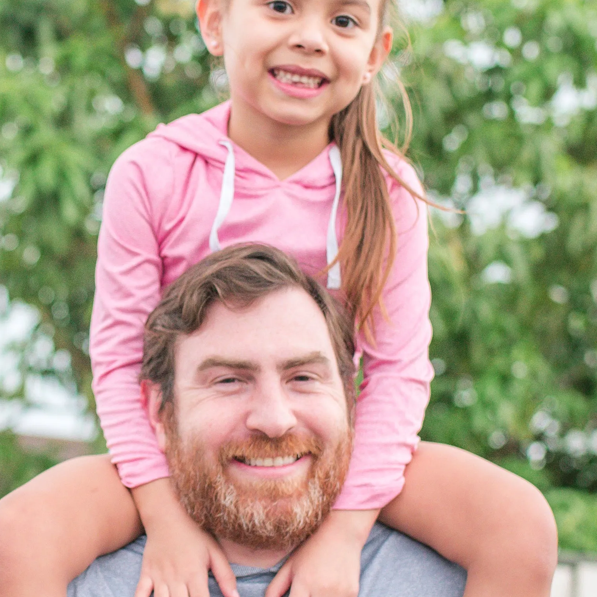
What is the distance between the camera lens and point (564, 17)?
4.91 meters

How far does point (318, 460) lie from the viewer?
152 cm

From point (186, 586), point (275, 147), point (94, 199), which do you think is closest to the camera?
point (186, 586)

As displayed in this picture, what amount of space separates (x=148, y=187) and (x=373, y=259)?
0.26 meters

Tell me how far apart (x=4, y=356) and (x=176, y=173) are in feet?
12.7

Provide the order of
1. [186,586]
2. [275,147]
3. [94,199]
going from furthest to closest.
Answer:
[94,199]
[275,147]
[186,586]

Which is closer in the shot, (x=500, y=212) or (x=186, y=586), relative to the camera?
(x=186, y=586)

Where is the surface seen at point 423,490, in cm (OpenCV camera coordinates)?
(13, 20, 158)

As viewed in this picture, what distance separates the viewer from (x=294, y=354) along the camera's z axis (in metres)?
1.53

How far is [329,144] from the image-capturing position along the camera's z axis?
5.93 feet

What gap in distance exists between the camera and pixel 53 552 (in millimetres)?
1459

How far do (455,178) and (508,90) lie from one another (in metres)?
0.35

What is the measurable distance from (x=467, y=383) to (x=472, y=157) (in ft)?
2.45

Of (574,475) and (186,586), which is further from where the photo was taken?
(574,475)

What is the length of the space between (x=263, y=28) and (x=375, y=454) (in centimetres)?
50

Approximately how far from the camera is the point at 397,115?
4.50 m

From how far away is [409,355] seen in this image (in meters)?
1.70

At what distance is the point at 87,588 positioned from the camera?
152cm

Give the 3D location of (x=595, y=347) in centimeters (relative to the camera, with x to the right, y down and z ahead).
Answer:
(115, 19, 584)

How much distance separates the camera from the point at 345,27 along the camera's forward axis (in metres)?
1.78

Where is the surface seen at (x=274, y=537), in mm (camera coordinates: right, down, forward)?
(-24, 240, 1521)

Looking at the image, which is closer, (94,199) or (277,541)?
(277,541)

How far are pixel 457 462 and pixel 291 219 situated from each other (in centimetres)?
34
